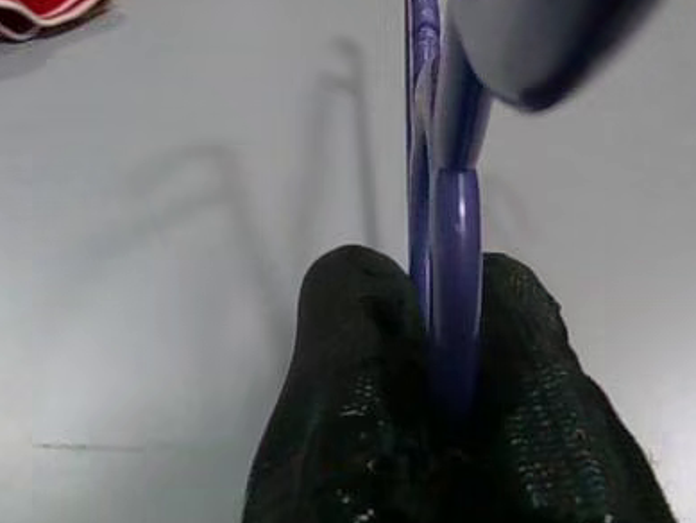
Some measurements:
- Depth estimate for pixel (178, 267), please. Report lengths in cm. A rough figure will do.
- approximately 21 centimeters
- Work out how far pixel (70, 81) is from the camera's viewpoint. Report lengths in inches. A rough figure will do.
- approximately 11 inches
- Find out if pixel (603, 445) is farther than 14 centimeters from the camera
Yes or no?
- no
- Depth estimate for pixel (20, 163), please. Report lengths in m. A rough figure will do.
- approximately 0.24 meters
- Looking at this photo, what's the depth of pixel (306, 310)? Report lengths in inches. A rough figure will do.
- approximately 3 inches
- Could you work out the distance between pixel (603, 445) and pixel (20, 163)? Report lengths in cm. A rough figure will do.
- approximately 23 centimeters
